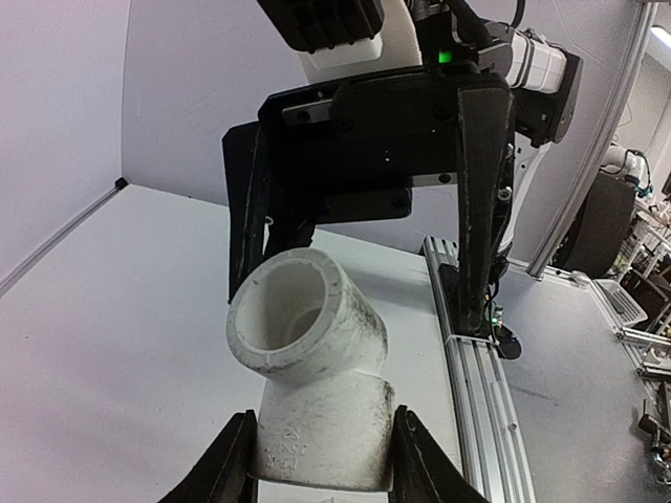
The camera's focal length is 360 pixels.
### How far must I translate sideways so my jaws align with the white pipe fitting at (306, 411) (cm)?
Left: 0.5 cm.

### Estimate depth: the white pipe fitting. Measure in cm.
Around 7.7 cm.

